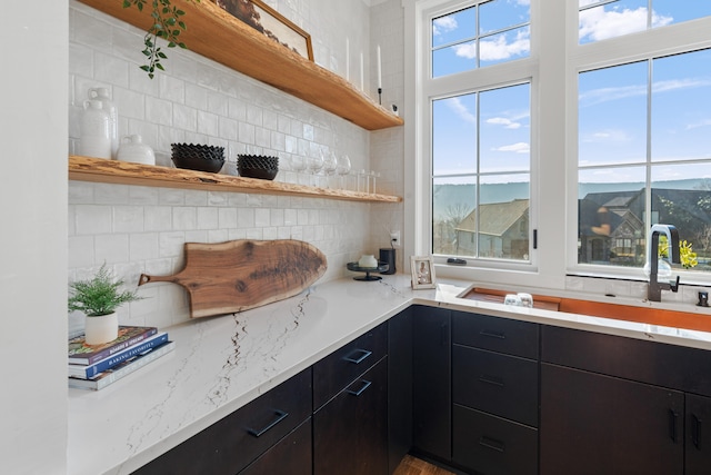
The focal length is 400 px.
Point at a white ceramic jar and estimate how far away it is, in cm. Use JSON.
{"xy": [111, 114], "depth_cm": 134.7}
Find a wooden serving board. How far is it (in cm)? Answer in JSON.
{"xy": [244, 275], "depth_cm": 191.0}
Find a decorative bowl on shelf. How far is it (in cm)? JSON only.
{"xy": [198, 157], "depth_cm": 151.4}
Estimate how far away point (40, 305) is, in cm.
86.3
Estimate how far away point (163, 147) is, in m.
1.628
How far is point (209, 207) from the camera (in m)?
1.827
